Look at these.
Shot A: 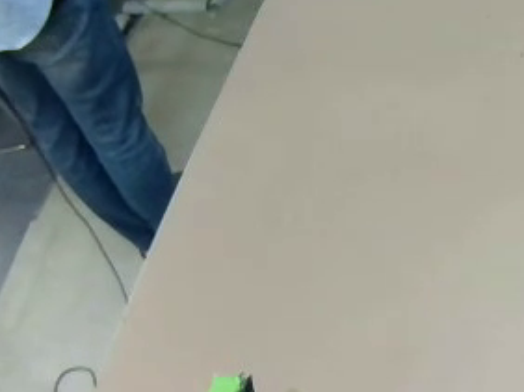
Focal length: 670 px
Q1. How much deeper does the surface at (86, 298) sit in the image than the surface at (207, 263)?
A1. 122.2 cm

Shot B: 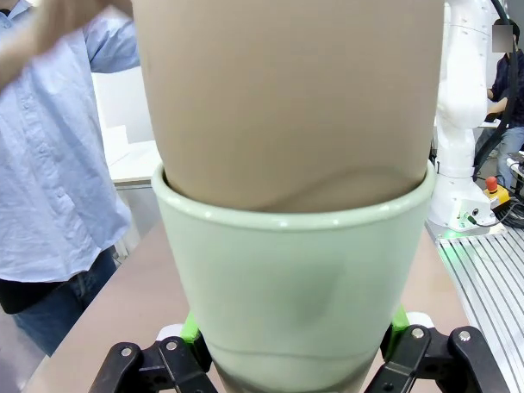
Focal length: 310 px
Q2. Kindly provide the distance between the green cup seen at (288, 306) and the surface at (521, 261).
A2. 83.9 cm

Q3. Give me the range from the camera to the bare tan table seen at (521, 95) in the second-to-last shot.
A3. 63.1 cm

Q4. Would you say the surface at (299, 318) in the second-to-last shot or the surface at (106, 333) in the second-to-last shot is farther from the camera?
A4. The surface at (106, 333) in the second-to-last shot

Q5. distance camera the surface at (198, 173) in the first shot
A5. 71.2 cm

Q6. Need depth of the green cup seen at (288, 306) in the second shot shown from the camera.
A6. 6.6 cm

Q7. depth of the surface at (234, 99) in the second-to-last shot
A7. 75.3 cm

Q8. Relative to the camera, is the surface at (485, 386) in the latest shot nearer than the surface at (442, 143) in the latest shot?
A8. Yes

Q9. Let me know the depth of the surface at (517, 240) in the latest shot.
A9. 65.4 cm

